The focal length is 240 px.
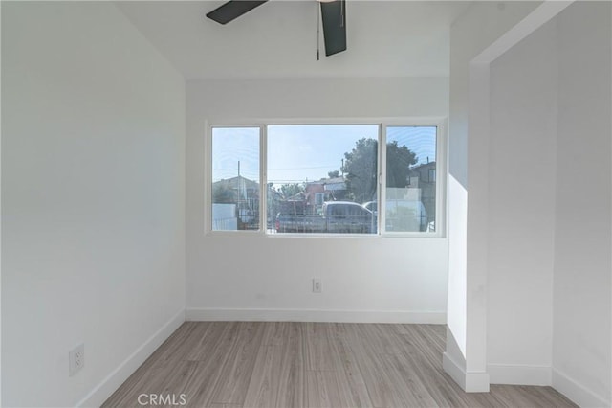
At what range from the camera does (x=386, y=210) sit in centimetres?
271

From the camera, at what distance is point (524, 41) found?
5.64 ft

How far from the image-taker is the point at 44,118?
47.9 inches

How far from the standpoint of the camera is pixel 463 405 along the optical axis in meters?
1.58

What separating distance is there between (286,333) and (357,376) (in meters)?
0.82

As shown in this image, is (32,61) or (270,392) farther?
(270,392)

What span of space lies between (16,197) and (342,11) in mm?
1954

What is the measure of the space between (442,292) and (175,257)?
9.30 feet

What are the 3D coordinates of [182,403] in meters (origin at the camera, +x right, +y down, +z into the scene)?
(-0.79, 1.28, 1.57)

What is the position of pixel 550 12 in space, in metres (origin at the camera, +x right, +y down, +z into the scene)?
(1.27, -0.99, 1.27)

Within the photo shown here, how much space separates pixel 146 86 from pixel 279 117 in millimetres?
1213

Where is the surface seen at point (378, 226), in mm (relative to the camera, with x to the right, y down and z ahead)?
(803, 250, 2715)

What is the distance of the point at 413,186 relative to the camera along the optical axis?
2.71 metres

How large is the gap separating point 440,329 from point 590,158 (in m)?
1.90

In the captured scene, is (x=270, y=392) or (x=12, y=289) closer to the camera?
(x=12, y=289)

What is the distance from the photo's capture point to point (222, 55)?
7.22 feet

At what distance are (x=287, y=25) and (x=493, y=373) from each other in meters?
2.97

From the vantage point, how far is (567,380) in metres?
1.65

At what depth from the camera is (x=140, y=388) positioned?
5.56 feet

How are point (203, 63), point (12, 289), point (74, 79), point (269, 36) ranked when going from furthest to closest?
point (203, 63)
point (269, 36)
point (74, 79)
point (12, 289)

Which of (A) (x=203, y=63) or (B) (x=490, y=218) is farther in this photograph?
(A) (x=203, y=63)

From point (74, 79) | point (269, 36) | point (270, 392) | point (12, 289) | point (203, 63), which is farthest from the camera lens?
point (203, 63)

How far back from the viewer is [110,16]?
1.62 metres
